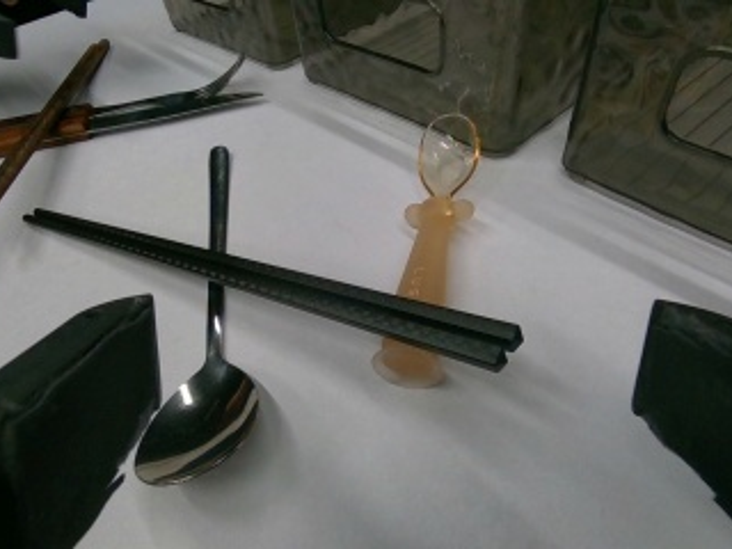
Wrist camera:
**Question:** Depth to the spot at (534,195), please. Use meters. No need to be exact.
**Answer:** About 0.21 meters.

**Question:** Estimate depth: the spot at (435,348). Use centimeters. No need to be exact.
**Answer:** Looks like 14 centimeters.

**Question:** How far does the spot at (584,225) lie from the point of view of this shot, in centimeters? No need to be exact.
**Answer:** I'd say 19 centimeters.

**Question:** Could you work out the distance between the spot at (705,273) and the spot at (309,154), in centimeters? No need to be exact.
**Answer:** They're about 17 centimeters apart.

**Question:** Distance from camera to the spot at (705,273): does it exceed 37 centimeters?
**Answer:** No

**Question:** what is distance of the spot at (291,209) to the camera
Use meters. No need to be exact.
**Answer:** Looks like 0.22 meters.

